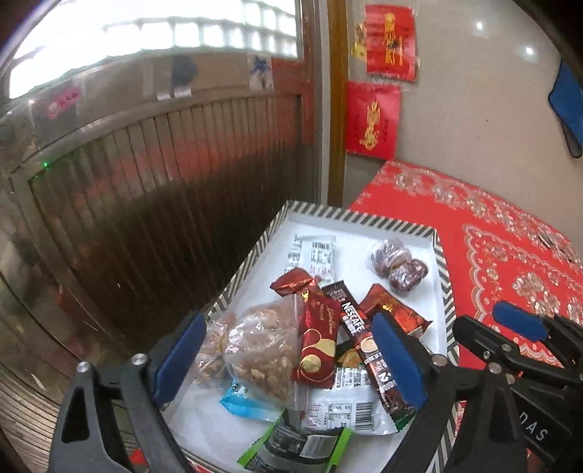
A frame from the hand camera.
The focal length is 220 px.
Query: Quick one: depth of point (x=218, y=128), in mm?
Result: 335 millimeters.
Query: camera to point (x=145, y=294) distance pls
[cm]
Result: I'd say 31.5 centimeters.
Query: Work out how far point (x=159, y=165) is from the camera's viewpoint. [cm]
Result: The camera is 27.2 centimeters from point (x=159, y=165).
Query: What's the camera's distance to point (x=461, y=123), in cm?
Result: Close to 44.1 centimeters.
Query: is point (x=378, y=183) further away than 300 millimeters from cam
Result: yes
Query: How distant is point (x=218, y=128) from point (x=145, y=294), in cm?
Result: It's about 31.1 centimeters.
